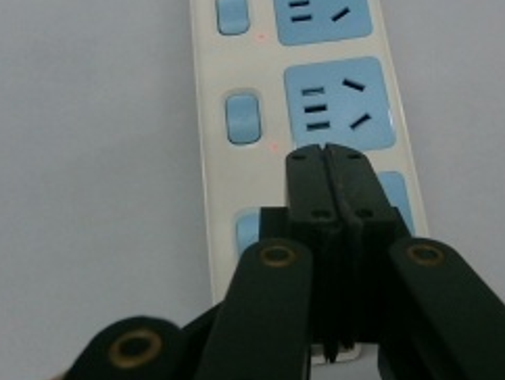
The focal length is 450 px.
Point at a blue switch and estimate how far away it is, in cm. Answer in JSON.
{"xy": [241, 105], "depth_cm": 15.7}
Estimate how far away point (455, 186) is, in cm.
17.6
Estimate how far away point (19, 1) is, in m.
0.21
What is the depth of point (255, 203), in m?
0.15
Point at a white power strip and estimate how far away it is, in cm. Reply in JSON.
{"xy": [293, 63], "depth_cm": 16.1}
